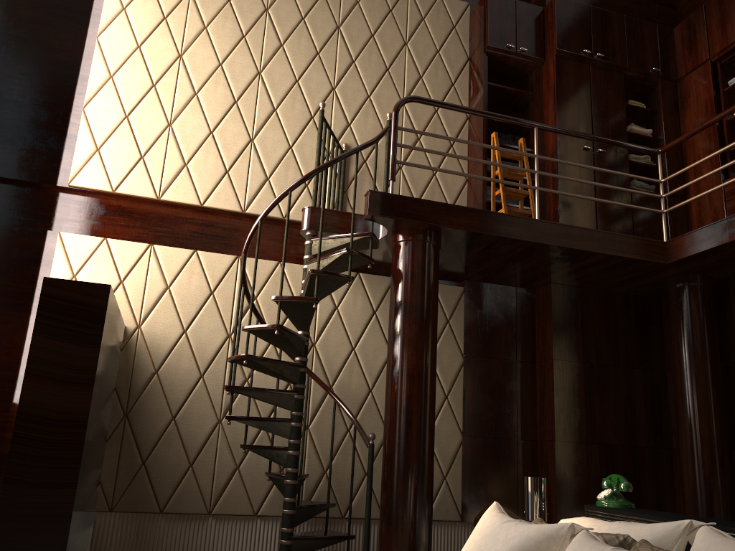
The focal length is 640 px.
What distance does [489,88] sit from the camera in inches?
214

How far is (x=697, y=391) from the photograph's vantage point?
4427 millimetres

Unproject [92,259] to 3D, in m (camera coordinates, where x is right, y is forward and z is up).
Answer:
(-1.86, 4.31, 0.11)

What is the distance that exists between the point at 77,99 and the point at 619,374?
15.1 ft

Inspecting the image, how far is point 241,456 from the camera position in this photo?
4285mm

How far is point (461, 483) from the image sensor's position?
185 inches

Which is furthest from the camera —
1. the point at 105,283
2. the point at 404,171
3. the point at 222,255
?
the point at 404,171

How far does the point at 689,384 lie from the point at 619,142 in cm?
179

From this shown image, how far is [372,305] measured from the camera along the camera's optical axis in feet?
15.9

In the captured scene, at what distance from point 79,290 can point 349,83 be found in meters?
2.98

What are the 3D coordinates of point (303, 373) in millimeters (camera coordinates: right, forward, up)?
(-400, 3960, -610)

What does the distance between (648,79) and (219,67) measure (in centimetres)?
372

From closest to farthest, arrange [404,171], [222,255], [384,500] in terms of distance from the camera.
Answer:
[384,500] < [222,255] < [404,171]

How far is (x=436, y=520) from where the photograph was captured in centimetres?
458

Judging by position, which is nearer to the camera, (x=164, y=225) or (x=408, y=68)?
(x=164, y=225)

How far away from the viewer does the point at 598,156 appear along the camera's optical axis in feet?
17.3

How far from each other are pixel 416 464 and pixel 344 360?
3.90ft

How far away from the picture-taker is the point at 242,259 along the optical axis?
404cm

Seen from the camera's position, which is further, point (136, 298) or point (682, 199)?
point (682, 199)

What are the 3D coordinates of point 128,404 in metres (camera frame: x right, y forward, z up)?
(-1.56, 4.16, -0.85)

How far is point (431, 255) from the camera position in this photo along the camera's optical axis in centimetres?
402

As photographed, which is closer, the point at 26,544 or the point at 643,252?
the point at 26,544

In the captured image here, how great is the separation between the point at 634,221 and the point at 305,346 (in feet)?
9.79
